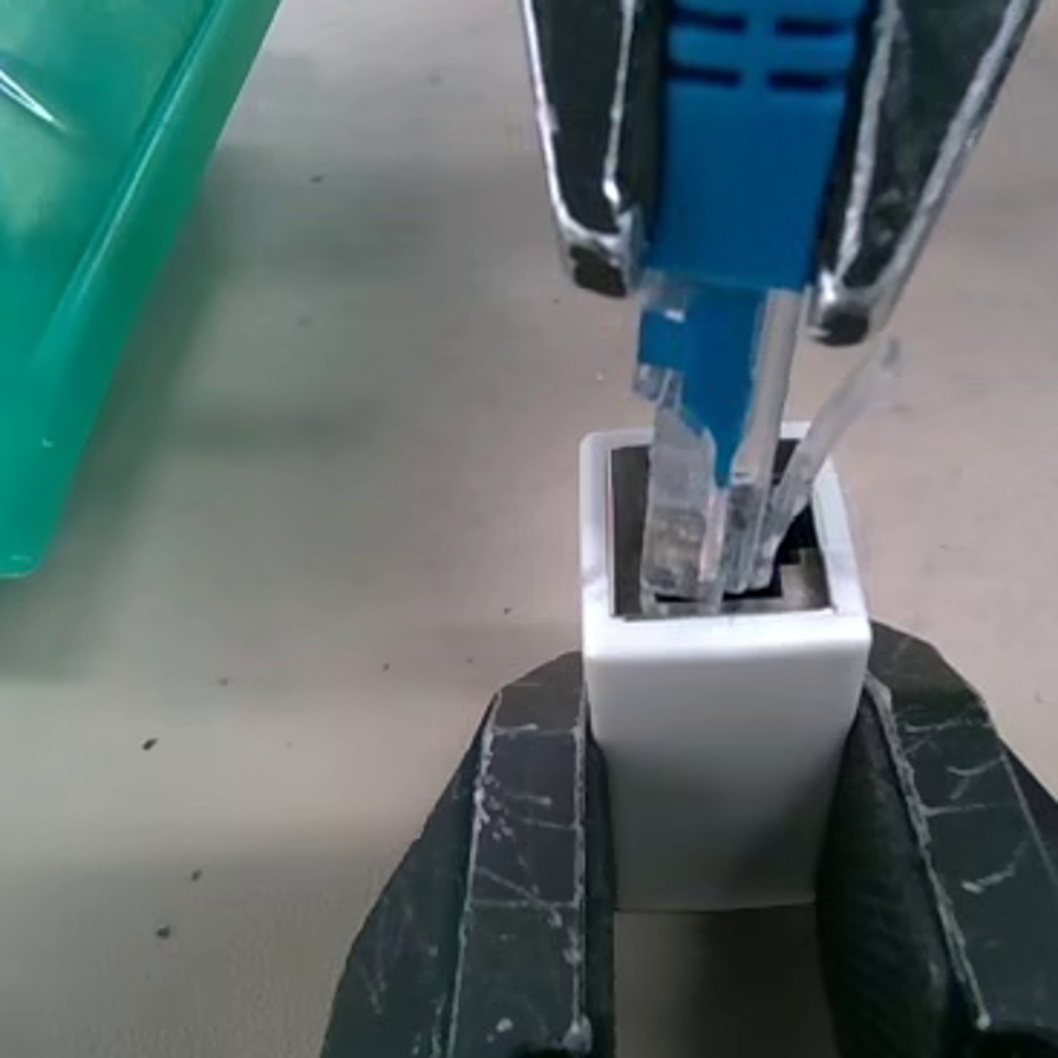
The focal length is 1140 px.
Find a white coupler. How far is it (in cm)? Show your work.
Position in the image: (719, 699)
Opposite edges: (586, 668), (866, 668)
Size in pixels = 866 - 586 = 280 px
Actual size ≈ 1.8 cm
Distance = focal length * actual size / size in pixels = 1140 * 1.8 / 280 = 7.3 cm
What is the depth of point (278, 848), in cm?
9.7
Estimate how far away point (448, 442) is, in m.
0.13
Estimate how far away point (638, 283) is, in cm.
6.1
